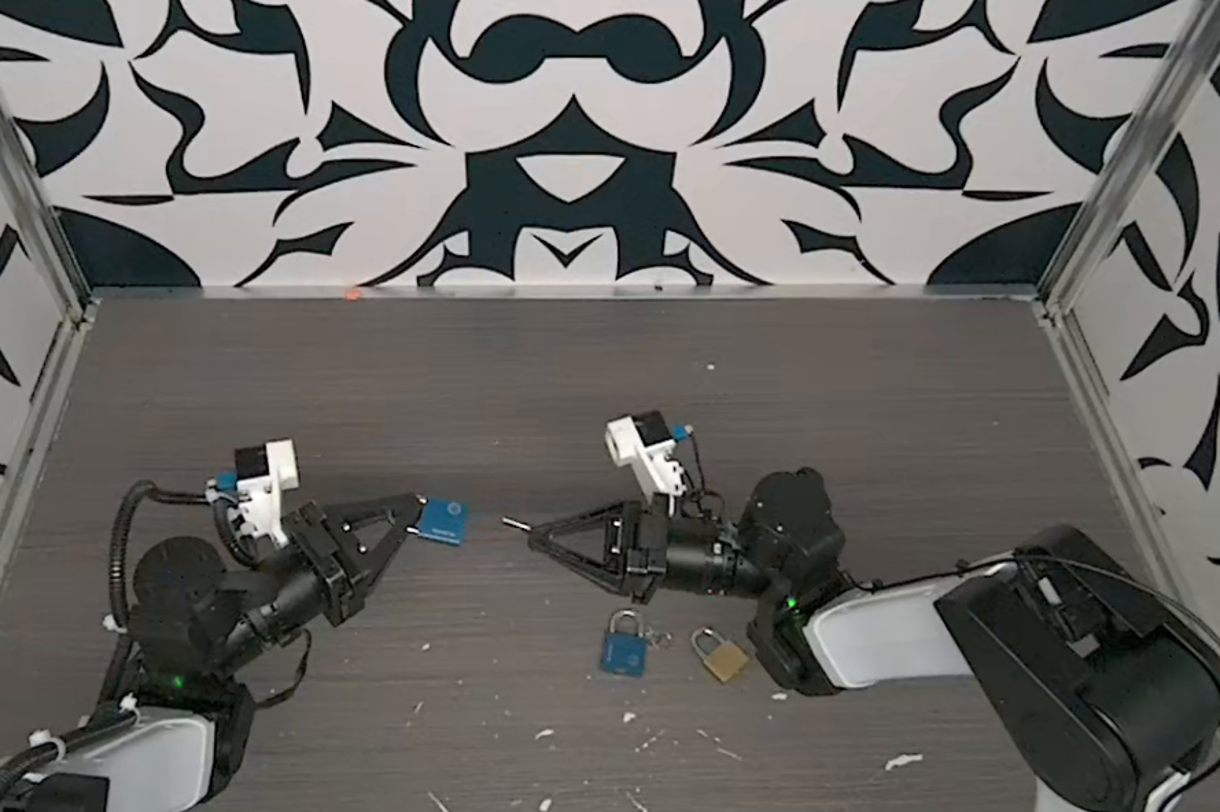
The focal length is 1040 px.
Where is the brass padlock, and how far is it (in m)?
(725, 660), 0.947 m
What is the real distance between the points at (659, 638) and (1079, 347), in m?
0.696
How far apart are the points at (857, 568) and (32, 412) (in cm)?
92.7
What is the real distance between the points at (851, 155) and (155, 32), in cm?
74.3
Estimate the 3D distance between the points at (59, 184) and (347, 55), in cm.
37.1
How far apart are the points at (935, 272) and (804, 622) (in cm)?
69.5
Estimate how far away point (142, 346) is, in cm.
123.4
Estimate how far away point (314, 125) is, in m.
1.113
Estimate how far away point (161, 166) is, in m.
1.149
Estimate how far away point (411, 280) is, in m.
1.282
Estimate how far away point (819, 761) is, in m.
0.891
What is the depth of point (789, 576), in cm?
74.7
